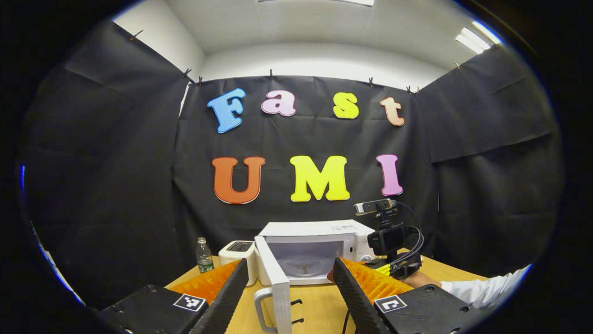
distance point (365, 242) and point (443, 165)
In centimetres, please. Round it. Tell me briefly.
roughly 93 centimetres

What's the camera's distance to point (365, 242) (centimetres)? Round it. Answer in a sentence.
It's roughly 50 centimetres from the lens.

What's the length of the vector from point (271, 140) to point (348, 71) (centimetres)? Round it. Tell me briefly.
99 centimetres

Checking: how far is point (443, 165) from my camera right now (centimetres)? Round it. Tell me briefly.
92 centimetres, roughly.

Roughly how much farther back than point (326, 213) is point (348, 71) (centimetres)? Round it. Answer in a sentence.
My estimate is 34 centimetres.

Point (361, 285) or point (337, 139): which one is nearer the camera? Answer in a sentence.
It looks like point (361, 285) is nearer.

what is distance of point (271, 140) to the camera
In centimetres, please. Round it. Tell me briefly.
Somewhere near 103 centimetres.

Can you estimate how far point (326, 213) is from point (337, 139) (centimetres)? Round it. Tell me briefly.
50 centimetres or so.

